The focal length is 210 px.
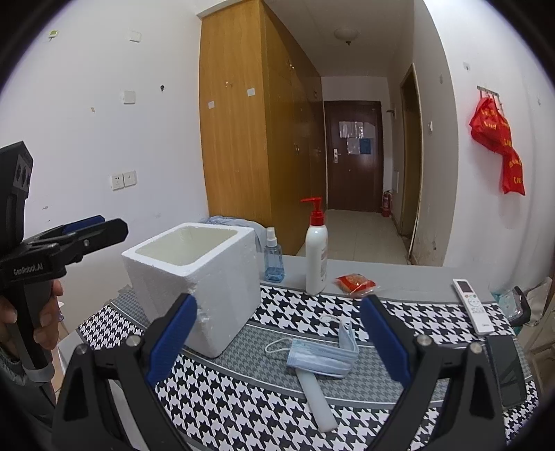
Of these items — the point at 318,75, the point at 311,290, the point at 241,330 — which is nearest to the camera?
the point at 241,330

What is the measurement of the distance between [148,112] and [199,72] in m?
0.67

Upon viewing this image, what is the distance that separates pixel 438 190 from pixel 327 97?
9.589ft

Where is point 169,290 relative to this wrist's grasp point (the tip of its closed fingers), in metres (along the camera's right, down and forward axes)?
(-0.146, 0.037, 0.122)

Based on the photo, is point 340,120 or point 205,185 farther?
point 340,120

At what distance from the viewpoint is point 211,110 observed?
4.652 feet

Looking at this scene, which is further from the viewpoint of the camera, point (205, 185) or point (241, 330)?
point (205, 185)

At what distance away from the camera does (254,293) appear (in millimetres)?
388

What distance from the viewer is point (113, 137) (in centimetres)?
84.0

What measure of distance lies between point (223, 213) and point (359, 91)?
3261mm

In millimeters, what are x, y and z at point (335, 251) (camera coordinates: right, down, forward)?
(635, 172, 2293)

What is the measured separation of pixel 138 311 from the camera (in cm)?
38.8

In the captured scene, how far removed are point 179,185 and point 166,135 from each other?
1.284 feet

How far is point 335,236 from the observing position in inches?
106.97

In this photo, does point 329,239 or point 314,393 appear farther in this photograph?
point 329,239

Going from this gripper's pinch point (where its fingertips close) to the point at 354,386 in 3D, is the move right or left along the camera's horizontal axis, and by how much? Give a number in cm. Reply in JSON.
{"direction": "right", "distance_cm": 10.4}

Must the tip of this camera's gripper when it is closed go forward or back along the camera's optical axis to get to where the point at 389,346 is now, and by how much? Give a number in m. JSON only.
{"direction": "back", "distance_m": 0.056}

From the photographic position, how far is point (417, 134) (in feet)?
6.46

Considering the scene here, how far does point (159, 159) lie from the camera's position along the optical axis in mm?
1202

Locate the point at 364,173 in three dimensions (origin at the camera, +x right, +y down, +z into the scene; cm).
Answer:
(153.4, -111.8, 345.4)

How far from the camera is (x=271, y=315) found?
0.39 meters

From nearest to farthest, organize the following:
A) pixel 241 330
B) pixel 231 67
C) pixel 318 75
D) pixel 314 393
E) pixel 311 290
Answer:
pixel 314 393 → pixel 241 330 → pixel 311 290 → pixel 231 67 → pixel 318 75

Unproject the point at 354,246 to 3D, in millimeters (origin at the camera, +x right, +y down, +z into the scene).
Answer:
(898, 121, 2385)

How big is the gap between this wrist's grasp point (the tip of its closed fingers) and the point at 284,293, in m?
0.33

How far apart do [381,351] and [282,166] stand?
1.73 meters

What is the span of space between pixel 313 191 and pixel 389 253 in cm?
128.1

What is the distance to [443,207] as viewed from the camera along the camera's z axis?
1.15 m
